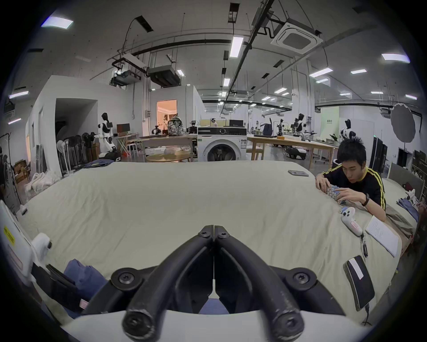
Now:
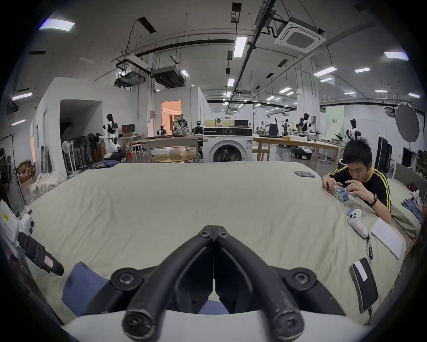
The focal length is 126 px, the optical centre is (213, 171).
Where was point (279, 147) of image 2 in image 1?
[273, 147]
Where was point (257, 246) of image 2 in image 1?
[249, 244]
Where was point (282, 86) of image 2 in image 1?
[278, 86]
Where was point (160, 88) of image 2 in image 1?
[155, 88]
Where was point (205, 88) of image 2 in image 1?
[201, 88]
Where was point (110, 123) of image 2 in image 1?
[105, 122]
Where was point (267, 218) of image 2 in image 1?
[260, 216]
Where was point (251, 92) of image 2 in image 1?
[246, 92]
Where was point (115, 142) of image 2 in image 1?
[110, 141]
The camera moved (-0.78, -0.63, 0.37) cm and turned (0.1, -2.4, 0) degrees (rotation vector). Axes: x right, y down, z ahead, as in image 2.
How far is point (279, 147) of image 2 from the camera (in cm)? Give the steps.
Match in image 1: (273, 147)
Lens distortion: too large to triangulate
Depth by eye ~ 601.1 cm
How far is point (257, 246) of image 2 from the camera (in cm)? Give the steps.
Match in image 1: (249, 244)
Lens distortion: too large to triangulate
Depth by eye ~ 27.7 cm
